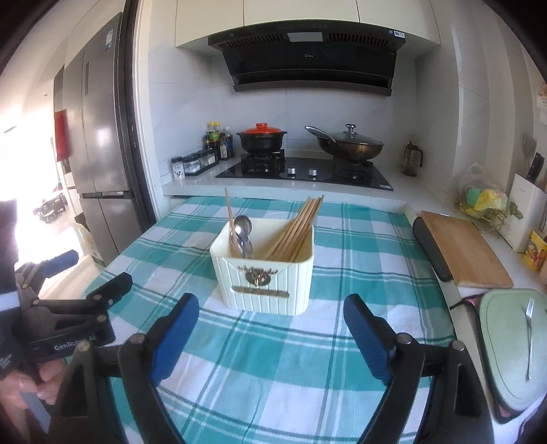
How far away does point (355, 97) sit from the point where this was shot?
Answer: About 92.1 cm
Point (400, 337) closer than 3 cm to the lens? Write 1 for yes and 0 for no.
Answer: 0
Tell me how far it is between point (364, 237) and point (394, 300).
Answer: About 23.0 cm
